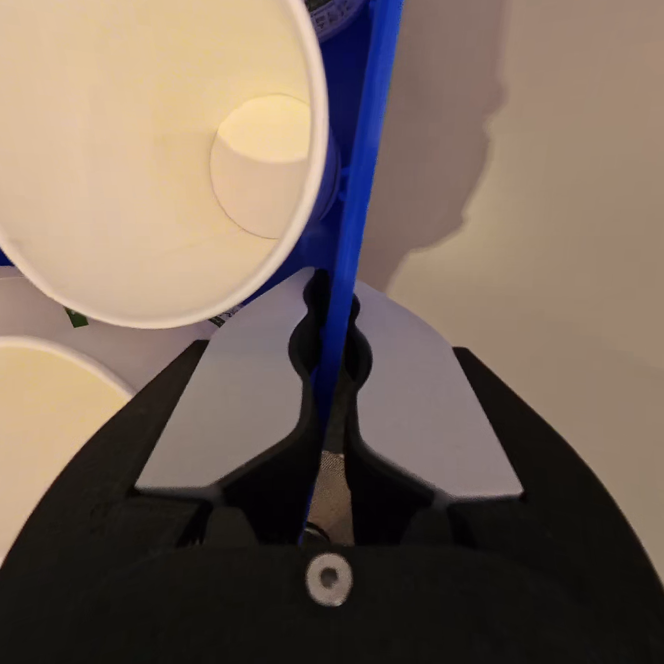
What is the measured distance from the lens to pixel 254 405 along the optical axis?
0.08m

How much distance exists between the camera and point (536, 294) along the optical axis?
36.5 cm

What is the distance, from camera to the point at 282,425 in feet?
0.24

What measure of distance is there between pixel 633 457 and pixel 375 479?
48.8 cm

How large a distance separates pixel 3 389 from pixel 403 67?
33.7cm

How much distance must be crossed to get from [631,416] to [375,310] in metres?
0.43

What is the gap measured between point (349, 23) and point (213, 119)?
0.09 meters

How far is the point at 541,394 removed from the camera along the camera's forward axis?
16.33 inches

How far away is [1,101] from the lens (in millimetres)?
92

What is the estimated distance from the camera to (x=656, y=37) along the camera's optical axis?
0.26 meters

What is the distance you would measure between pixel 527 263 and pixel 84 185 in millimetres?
350

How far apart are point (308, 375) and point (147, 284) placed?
0.178ft

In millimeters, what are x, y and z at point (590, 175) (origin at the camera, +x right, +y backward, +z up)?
(210, -306, 128)

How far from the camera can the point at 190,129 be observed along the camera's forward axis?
0.463 feet

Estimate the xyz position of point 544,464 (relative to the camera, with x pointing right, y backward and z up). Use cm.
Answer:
(3.7, -6.9, -2.3)

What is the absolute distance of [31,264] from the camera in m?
0.10

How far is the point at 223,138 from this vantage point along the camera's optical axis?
0.16 m

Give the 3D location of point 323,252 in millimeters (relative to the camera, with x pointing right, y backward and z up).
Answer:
(-4, -195, 41)
